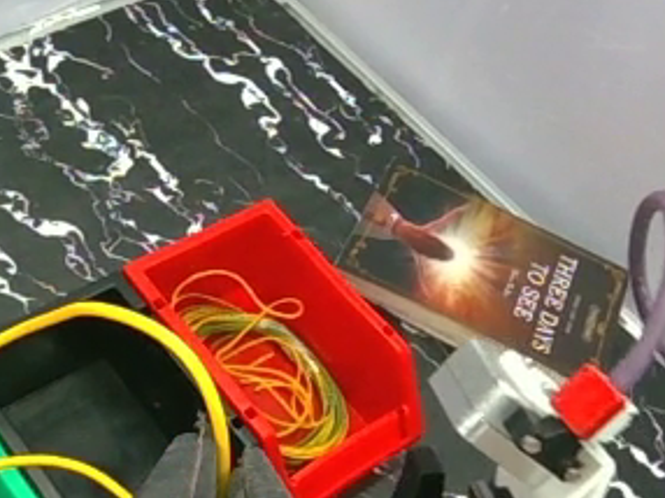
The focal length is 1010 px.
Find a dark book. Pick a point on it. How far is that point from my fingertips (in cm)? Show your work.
Where the fingertips would meet: at (219, 451), depth ≈ 14.9 cm
Dark book: at (447, 261), depth ≈ 76.0 cm
Forward = object depth − fingertip depth = 76.0 − 14.9 = 61.1 cm
Right of the fingertips ≈ 16.3 cm
Down from the fingertips ≈ -7.0 cm
Total distance = √(forward² + right² + down²) = √(61.1² + 16.3² + (-7.0)²) = 63.6 cm
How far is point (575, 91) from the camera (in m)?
0.768
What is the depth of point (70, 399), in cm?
64.5
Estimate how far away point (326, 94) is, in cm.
85.7
